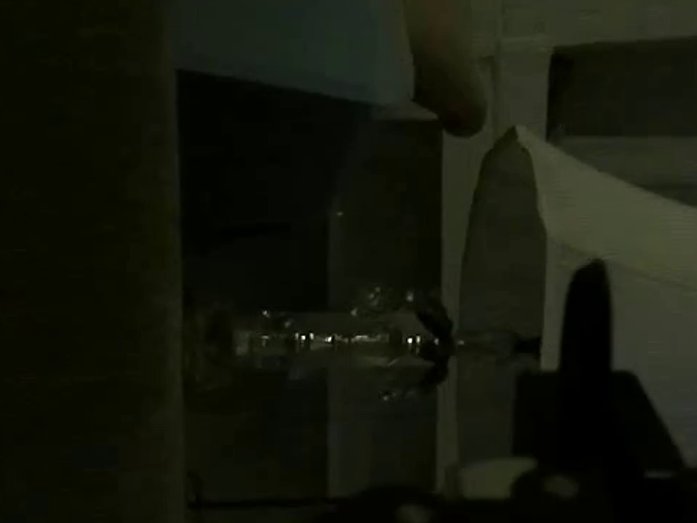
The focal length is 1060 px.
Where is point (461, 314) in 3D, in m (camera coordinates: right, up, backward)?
(0.135, -0.064, -1.255)

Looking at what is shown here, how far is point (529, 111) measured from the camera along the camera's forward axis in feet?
6.43

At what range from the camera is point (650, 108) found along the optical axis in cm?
208.7

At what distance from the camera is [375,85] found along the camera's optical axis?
667 millimetres

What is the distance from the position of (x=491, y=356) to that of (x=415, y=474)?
737mm

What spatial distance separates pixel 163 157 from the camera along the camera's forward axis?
45.0 cm

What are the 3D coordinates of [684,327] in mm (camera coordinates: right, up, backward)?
(326, -65, -1014)

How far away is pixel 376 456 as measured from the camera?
1.81 m

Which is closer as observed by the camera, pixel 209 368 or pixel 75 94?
pixel 75 94

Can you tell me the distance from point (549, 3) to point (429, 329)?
1.04m

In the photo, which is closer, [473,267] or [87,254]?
[87,254]

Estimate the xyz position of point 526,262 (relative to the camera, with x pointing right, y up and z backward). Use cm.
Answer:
(17.2, -0.2, -101.7)

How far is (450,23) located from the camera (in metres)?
1.42

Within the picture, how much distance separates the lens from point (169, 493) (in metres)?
0.44

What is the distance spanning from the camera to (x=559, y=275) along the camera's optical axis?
0.95m

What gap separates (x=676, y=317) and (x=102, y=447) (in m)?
0.74

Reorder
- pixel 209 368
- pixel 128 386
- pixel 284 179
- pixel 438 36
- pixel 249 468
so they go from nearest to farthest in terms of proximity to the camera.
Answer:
pixel 128 386
pixel 284 179
pixel 209 368
pixel 438 36
pixel 249 468

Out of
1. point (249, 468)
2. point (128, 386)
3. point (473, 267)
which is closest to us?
point (128, 386)

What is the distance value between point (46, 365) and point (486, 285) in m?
0.82

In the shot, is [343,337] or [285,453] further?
[285,453]

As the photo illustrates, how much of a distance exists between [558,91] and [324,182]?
4.754 feet

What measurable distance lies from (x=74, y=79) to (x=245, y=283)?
2.617 feet

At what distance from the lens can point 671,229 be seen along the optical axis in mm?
1059
